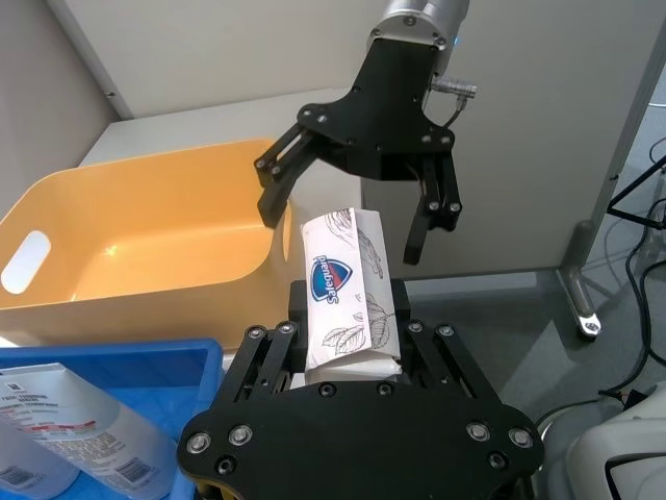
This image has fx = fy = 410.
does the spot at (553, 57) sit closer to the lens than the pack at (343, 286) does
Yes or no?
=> no
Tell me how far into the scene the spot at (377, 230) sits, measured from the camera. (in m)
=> 0.165 meters
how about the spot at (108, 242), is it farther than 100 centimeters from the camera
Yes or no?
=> no
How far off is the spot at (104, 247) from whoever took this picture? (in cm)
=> 51.2 centimeters
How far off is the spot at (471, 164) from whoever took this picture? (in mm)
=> 942 millimeters
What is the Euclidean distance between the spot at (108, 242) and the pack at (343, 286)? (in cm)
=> 46.0 centimeters
